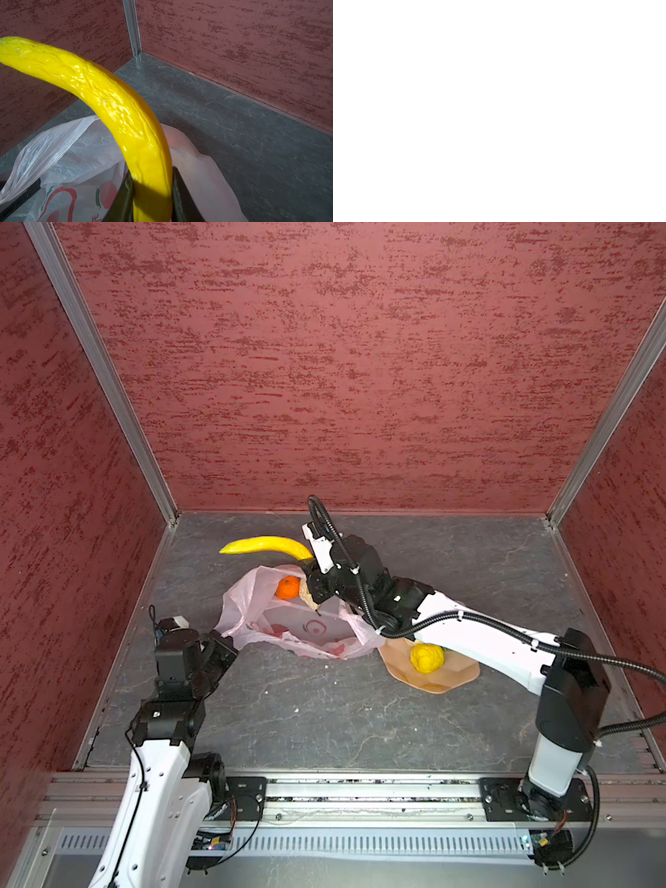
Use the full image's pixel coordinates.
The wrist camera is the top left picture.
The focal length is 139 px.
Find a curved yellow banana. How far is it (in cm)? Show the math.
Position in the image: (105, 98)
Endpoints: (38, 42), (171, 200)
Apparent span = sqrt((171 - 38)^2 + (200 - 42)^2) = 207 px
Physical span ≈ 13.3 cm
Distance from the camera = focal length * physical span / apparent span = 139 * 13.3 / 207 = 8.9 cm
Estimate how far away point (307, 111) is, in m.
0.377
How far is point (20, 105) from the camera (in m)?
0.431
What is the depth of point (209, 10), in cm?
39.0
